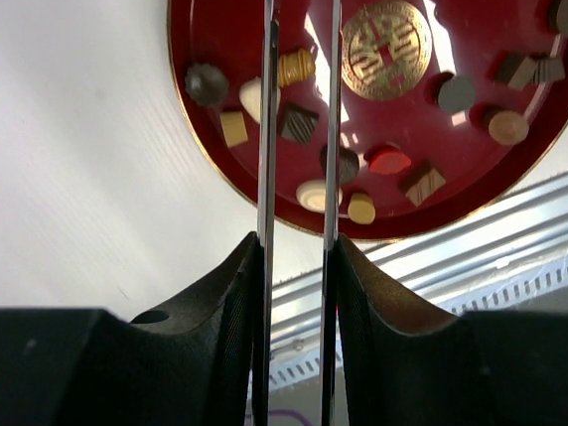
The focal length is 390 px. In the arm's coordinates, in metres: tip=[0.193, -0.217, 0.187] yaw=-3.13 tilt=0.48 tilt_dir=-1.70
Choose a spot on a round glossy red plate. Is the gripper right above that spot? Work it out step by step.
Round glossy red plate: at (430, 19)
Where the gripper would land: (283, 135)
Gap right in the picture ≈ 0.107 m
Gap up in the picture ≈ 0.082 m
Picture right, in the arm's axes = (cos(yaw), sin(yaw)) = (cos(-3.13), sin(-3.13)) = (-1.000, -0.012)
Picture up, in the arm's axes = (-sin(yaw), cos(yaw)) = (0.012, -1.000)
Move = gap right × picture right + gap up × picture up = 0.107 × (-1.000, -0.012) + 0.082 × (0.012, -1.000) = (-0.106, -0.083) m
New position = tip + move = (0.193, -0.217) + (-0.106, -0.083) = (0.087, -0.300) m
Distance to move = √((-0.106)² + (-0.083)²) = 0.135 m
Lined up (within 0.02 m)? 0.135 ≥ 0.02, so no
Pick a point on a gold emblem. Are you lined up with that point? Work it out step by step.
Gold emblem: at (386, 54)
Where the gripper would land: (283, 135)
Gap right in the picture ≈ 0.078 m
Gap up in the picture ≈ 0.057 m
Picture right, in the arm's axes = (cos(yaw), sin(yaw)) = (cos(-3.13), sin(-3.13)) = (-1.000, -0.012)
Picture up, in the arm's axes = (-sin(yaw), cos(yaw)) = (0.012, -1.000)
Move = gap right × picture right + gap up × picture up = 0.078 × (-1.000, -0.012) + 0.057 × (0.012, -1.000) = (-0.077, -0.058) m
New position = tip + move = (0.193, -0.217) + (-0.077, -0.058) = (0.116, -0.275) m
Distance to move = √((-0.077)² + (-0.058)²) = 0.096 m
Lined up (within 0.02 m)? 0.096 ≥ 0.02, so no
